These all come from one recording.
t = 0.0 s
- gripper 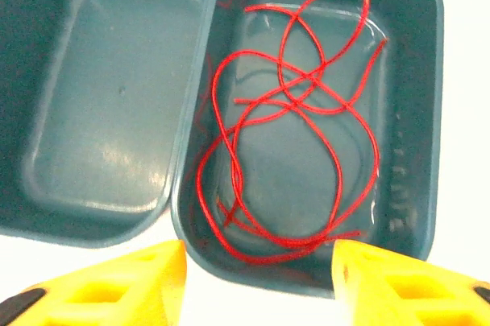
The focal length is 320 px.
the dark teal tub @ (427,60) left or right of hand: right
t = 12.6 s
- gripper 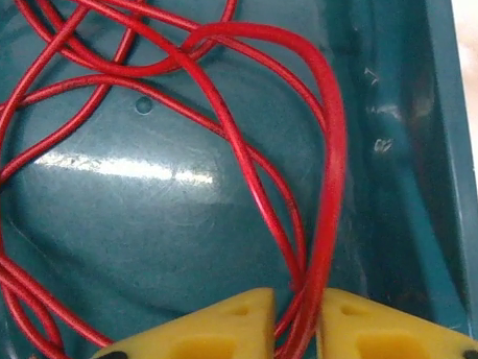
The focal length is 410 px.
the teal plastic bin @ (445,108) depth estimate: 8.5 centimetres
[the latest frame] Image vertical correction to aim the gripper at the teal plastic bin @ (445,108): up
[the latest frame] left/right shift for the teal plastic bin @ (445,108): 3.1 centimetres to the right
